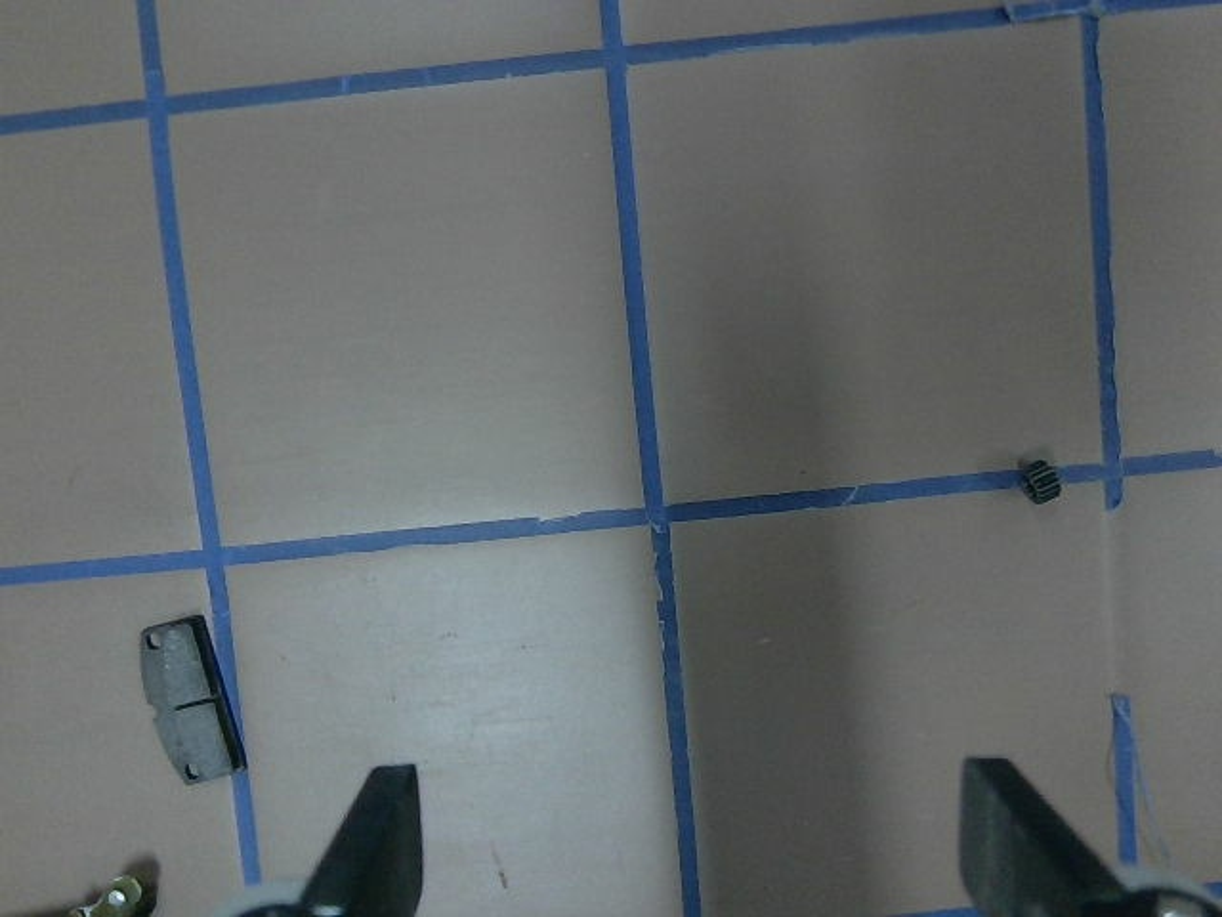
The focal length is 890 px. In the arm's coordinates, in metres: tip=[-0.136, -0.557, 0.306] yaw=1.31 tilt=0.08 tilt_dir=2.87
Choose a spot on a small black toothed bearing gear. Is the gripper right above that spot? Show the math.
Small black toothed bearing gear: pixel (1041, 478)
Going straight down, the gripper lands at: (644, 548)
Gap right in the image ≈ 0.210 m
Gap up in the image ≈ 0.033 m
Image right, in the arm's axes = (cos(yaw), sin(yaw)) = (cos(1.31), sin(1.31)) = (0.258, 0.966)
Image up, in the arm's axes = (-sin(yaw), cos(yaw)) = (-0.966, 0.258)
Move = gap right × image right + gap up × image up = 0.210 × (0.258, 0.966) + 0.033 × (-0.966, 0.258) = (0.022, 0.211) m
Goal = tip + move = (-0.136, -0.557) + (0.022, 0.211) = (-0.114, -0.346) m
Distance to move = √(0.022² + 0.211²) = 0.212 m
Lined up (within 0.02 m)? 0.212 ≥ 0.02, so no
